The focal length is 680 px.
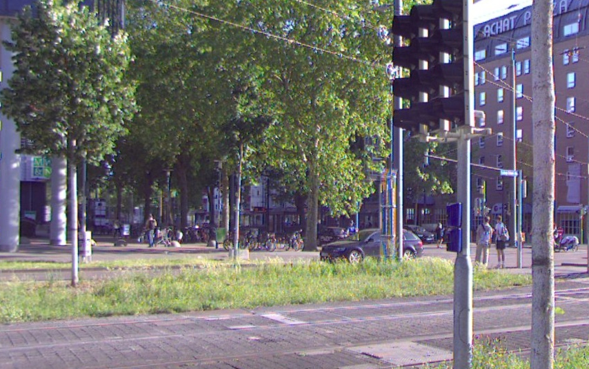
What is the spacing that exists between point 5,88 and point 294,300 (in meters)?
7.80

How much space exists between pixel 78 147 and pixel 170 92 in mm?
24625

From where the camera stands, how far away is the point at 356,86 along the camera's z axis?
37.6m

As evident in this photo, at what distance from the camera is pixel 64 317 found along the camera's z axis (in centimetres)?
1114

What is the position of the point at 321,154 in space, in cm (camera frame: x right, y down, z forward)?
(151, -155, 3649)

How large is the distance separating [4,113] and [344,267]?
365 inches

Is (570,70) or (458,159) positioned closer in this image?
(458,159)

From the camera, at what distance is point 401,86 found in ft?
19.4

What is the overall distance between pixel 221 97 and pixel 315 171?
8.59m

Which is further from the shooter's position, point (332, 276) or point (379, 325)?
point (332, 276)

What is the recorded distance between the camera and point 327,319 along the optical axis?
1078 centimetres

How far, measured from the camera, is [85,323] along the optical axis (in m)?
10.7

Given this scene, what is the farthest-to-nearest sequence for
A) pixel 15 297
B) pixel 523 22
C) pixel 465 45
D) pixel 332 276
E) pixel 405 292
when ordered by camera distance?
pixel 332 276, pixel 405 292, pixel 15 297, pixel 465 45, pixel 523 22

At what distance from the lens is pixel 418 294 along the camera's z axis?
14372 mm

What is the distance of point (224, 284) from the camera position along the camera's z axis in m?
15.2

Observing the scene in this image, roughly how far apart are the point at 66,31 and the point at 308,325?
8283 mm

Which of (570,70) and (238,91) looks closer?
(238,91)

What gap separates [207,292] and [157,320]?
11.5 ft

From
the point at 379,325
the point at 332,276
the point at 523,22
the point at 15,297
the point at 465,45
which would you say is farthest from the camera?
the point at 332,276

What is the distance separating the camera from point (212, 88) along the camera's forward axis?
32.4 m

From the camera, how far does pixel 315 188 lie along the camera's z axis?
38409 millimetres

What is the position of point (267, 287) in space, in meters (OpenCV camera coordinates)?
(-0.55, 2.20, 15.27)

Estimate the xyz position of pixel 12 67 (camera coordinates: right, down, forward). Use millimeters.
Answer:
(-5846, -2351, 15178)
